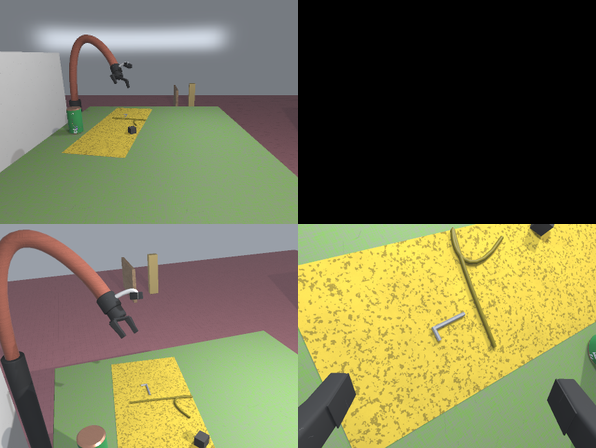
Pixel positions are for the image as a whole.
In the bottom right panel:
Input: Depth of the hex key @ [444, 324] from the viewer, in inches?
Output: 11.5 inches.
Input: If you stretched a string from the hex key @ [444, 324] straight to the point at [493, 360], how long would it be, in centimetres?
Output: 9.9 centimetres.
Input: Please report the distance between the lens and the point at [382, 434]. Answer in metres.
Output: 0.257 metres.
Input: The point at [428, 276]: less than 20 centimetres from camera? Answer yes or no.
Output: No.
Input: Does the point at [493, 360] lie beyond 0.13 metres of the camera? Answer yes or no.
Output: Yes.
